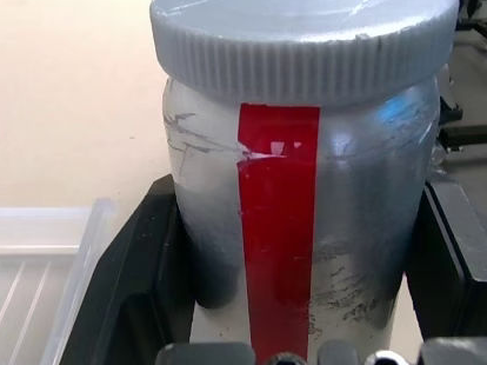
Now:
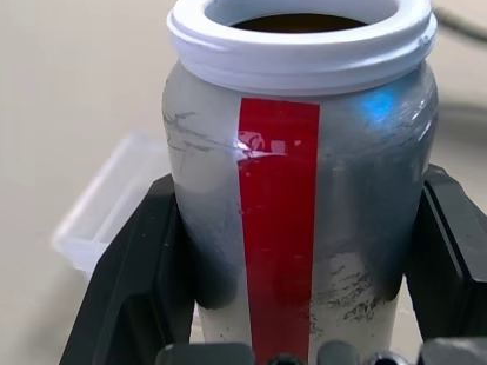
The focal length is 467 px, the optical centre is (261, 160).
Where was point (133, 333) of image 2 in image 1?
on the gripper
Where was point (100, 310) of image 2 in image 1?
on the gripper
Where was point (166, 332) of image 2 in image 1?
on the gripper
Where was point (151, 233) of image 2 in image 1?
on the gripper
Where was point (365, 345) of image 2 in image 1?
on the gripper
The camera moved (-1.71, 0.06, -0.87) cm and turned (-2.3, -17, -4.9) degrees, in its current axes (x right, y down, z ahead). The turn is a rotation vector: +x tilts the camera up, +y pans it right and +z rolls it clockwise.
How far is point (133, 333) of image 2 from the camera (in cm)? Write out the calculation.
Match in image 1: it moves with the camera, so can't triangulate
Depth by eye ~ 7.7 cm
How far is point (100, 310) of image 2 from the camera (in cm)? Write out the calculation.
Match in image 1: it moves with the camera, so can't triangulate
Depth by eye ~ 7.4 cm
